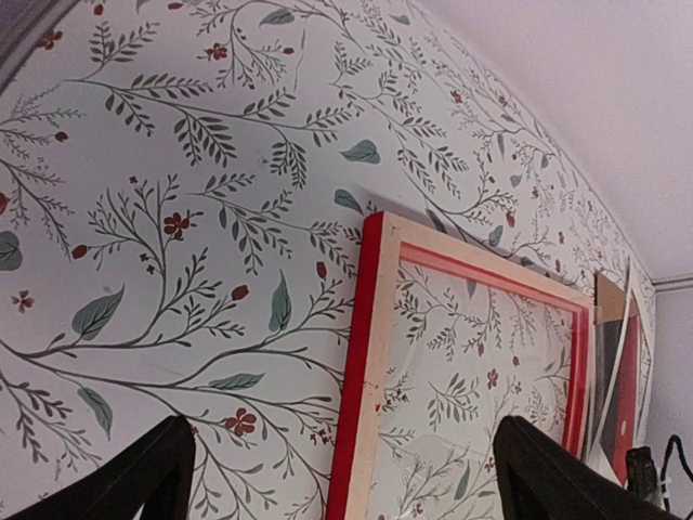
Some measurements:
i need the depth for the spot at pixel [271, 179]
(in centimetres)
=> The depth is 20.4 cm.
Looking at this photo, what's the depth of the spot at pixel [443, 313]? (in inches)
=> 10.2 in or so.
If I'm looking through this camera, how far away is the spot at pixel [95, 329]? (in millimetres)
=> Looks like 144 mm.
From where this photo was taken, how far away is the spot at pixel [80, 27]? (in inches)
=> Estimated at 5.9 in.
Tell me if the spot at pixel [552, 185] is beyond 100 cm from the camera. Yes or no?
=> No.
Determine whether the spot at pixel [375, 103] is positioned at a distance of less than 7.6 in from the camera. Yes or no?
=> No.
